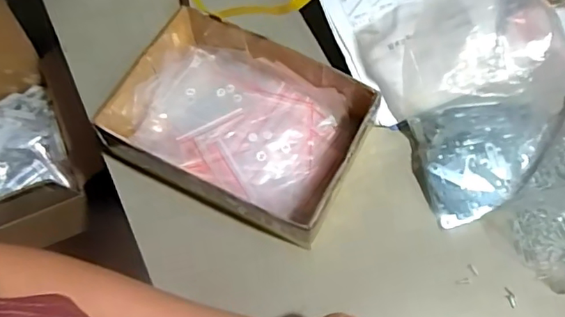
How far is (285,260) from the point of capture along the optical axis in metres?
0.571

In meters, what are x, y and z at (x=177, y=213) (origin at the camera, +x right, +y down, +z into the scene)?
(-0.111, 0.059, 0.588)

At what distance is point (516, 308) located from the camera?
529 millimetres

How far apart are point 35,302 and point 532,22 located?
20.64 inches

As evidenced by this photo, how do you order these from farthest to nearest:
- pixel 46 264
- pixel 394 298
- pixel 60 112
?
pixel 60 112 > pixel 394 298 > pixel 46 264

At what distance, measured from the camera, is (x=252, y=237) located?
1.906 feet

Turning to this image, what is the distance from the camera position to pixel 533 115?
22.38 inches

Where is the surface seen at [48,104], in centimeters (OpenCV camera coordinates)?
(-35.6, -8.2, 86.1)

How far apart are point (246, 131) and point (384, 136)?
16.0 cm

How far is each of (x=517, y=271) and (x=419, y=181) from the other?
5.63 inches

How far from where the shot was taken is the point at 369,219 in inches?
23.02

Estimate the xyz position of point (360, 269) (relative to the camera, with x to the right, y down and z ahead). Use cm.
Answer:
(8.3, 11.8, 56.0)

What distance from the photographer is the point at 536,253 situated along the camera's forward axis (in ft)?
1.812

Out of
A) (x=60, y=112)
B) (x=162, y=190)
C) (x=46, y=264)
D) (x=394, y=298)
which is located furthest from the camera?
(x=60, y=112)

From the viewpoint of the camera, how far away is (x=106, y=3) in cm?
70.7

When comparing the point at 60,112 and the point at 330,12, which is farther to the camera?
the point at 60,112

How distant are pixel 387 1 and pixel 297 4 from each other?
204 millimetres

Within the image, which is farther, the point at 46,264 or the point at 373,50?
the point at 373,50

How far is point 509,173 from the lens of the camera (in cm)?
56.1

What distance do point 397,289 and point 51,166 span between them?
0.526 metres

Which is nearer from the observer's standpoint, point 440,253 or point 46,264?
point 46,264

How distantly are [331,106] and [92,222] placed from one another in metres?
0.384

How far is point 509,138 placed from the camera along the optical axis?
57.6 centimetres
